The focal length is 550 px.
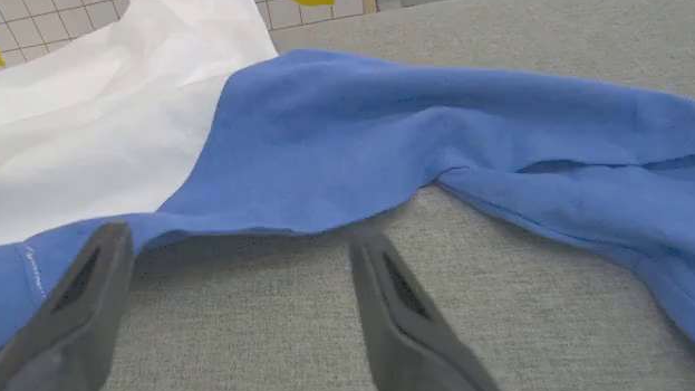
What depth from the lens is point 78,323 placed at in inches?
2.84

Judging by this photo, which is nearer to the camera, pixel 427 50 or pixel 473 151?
pixel 473 151

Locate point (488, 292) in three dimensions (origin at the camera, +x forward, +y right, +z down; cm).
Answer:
(20.2, 4.6, 3.3)

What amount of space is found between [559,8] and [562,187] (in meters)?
0.198

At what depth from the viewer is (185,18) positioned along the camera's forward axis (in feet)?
1.134

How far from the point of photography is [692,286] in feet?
0.617

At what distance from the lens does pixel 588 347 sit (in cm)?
18.6

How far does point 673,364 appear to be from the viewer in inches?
7.13

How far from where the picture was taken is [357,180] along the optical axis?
21.8 cm

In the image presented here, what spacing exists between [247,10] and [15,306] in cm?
26.2

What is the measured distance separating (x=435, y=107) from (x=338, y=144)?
0.042 meters

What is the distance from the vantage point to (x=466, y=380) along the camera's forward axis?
3.07 inches

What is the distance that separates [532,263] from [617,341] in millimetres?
35

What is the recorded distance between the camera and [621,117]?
238mm

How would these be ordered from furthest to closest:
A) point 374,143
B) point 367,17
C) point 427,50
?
point 367,17, point 427,50, point 374,143

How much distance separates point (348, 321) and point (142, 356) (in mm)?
74

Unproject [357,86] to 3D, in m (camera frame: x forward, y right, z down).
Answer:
(0.243, 0.004, -0.047)

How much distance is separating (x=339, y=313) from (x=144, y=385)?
72 mm

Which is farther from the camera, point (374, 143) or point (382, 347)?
point (374, 143)

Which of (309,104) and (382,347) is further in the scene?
(309,104)

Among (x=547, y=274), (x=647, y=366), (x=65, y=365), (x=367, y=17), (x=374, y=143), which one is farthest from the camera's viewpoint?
(x=367, y=17)

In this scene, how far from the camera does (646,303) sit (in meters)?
0.196

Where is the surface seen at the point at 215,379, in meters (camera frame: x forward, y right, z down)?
(0.181, -0.044, 0.062)
